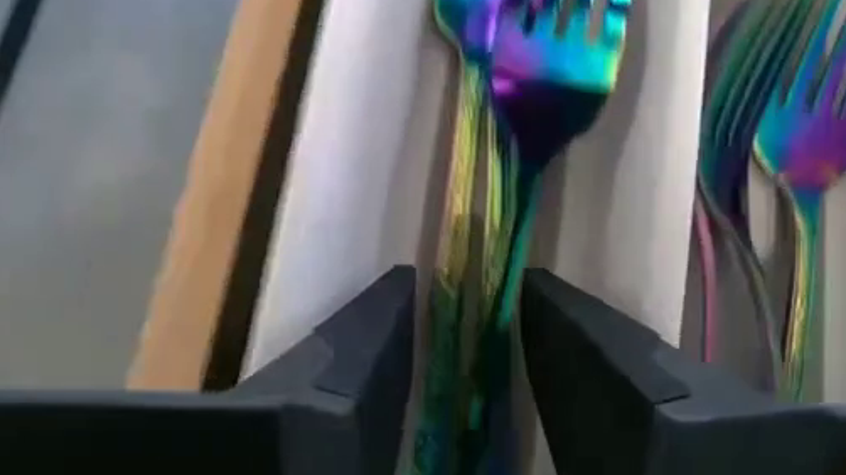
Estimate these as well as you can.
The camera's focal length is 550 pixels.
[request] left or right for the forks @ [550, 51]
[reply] Right
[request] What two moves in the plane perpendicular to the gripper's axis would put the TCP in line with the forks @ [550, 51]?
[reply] 14 mm right / 47 mm up
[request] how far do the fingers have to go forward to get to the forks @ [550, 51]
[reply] 9 mm
